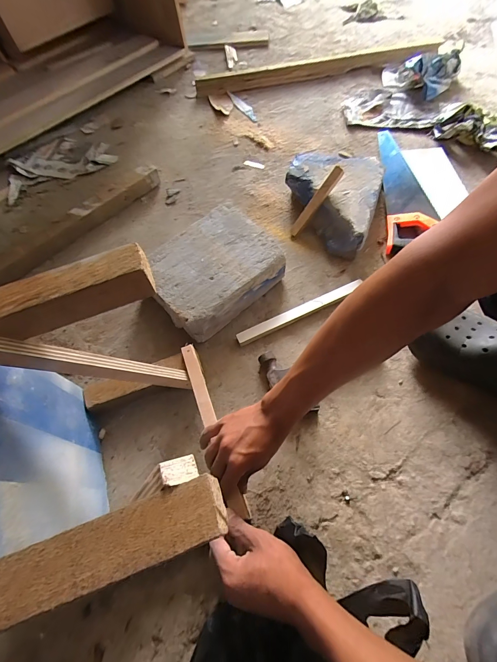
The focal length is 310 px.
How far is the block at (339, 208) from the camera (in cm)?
69.0
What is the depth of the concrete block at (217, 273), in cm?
62.8
